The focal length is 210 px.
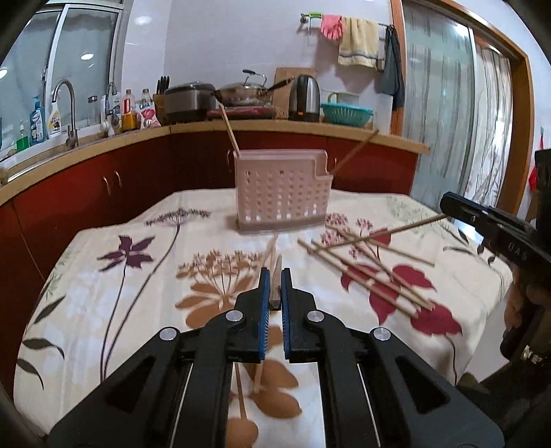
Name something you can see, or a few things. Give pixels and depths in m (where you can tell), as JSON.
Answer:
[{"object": "floral tablecloth", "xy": [137, 275], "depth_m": 0.276}, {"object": "pink perforated holder", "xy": [280, 193], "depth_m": 0.372}, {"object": "wooden chopstick", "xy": [275, 293]}]

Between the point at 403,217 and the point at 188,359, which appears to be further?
the point at 403,217

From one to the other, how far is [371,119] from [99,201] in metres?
1.33

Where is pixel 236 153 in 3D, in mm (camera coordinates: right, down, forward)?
(-65, -112, 328)

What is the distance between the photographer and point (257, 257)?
0.34 meters

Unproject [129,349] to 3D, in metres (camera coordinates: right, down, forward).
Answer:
(-0.169, 0.146, 0.168)

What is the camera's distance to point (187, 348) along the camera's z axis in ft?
0.21

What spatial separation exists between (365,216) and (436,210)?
148.9 centimetres

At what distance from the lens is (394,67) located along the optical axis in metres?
0.82

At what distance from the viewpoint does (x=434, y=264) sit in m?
0.32

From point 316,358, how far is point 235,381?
155 millimetres

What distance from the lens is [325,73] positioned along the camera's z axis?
3.417ft

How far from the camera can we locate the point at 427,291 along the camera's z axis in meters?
0.26

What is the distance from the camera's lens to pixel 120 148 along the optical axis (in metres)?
0.60

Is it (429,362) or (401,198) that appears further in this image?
(401,198)

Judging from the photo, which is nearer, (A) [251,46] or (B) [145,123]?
(B) [145,123]

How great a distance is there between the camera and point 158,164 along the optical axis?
32.69 inches

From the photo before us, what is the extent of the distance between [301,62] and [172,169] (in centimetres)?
99.4
